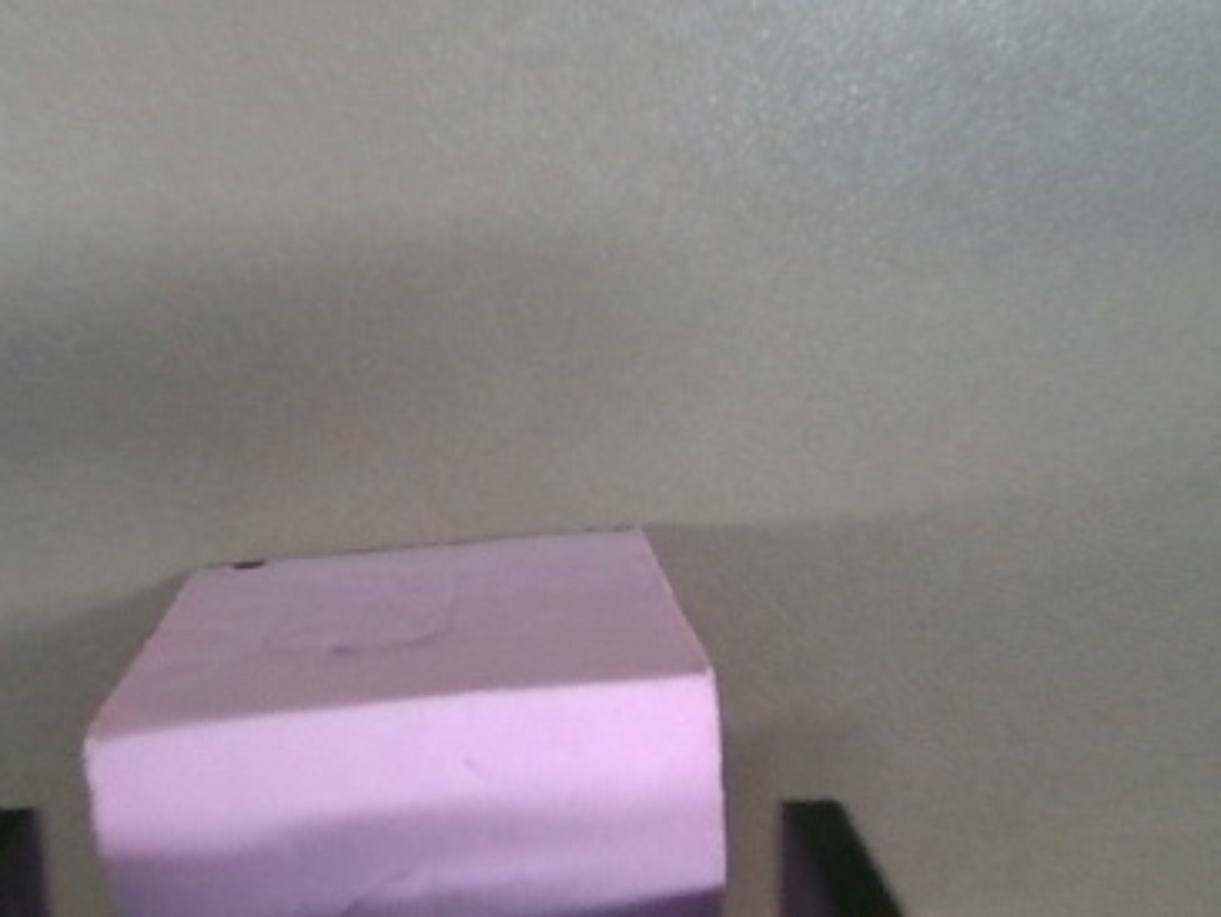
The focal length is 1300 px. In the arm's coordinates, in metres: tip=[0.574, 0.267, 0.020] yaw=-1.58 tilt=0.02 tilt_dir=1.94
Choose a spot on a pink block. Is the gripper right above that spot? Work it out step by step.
Pink block: pixel (406, 791)
Going straight down, the gripper lands at: (414, 824)
Offset right in the picture ~ 0.003 m
Offset up in the picture ~ 0.023 m
Picture right, in the arm's axes = (cos(yaw), sin(yaw)) = (cos(-1.58), sin(-1.58)) = (-0.009, -1.000)
Picture up, in the arm's axes = (-sin(yaw), cos(yaw)) = (1.000, -0.009)
Move = offset right * picture right + offset up * picture up = 0.003 * (-0.009, -1.000) + 0.023 * (1.000, -0.009) = (0.023, -0.003) m
New position = tip + move = (0.574, 0.267) + (0.023, -0.003) = (0.597, 0.264) m
Distance to move = sqrt(0.023**2 + (-0.003)**2) = 0.023 m
Lined up (within 0.02 m)? 0.023 >= 0.02, so no
